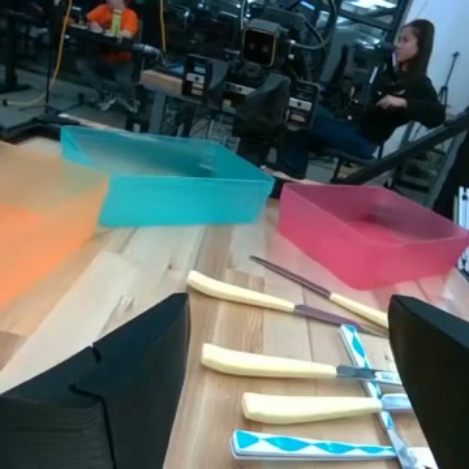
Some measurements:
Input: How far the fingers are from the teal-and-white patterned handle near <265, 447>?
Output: About 17.6 centimetres straight-line.
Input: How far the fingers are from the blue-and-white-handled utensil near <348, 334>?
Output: About 30.9 centimetres straight-line.
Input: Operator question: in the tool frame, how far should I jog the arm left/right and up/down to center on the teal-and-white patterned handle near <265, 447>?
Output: It's 0.2 centimetres left and 14.7 centimetres down.
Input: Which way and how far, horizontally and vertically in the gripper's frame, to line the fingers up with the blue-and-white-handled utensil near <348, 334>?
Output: Move the gripper 8.1 centimetres right and 16.6 centimetres down.
